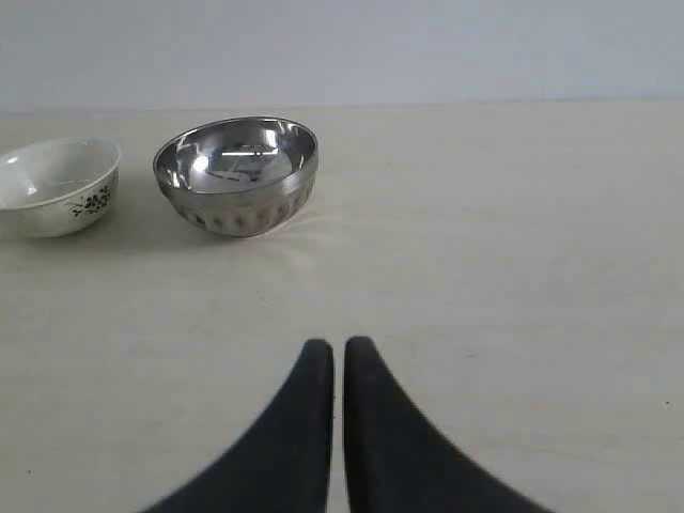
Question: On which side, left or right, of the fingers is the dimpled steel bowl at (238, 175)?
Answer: Left, that's it.

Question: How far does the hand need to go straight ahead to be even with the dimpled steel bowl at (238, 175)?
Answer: It's 0.363 meters.

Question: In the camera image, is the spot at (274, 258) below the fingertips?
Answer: No.

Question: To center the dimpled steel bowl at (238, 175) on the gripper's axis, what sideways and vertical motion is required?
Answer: Move the gripper 0.087 meters left and 0.044 meters down.

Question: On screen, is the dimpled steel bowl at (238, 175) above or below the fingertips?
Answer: In the photo, the dimpled steel bowl at (238, 175) is above the fingertips.

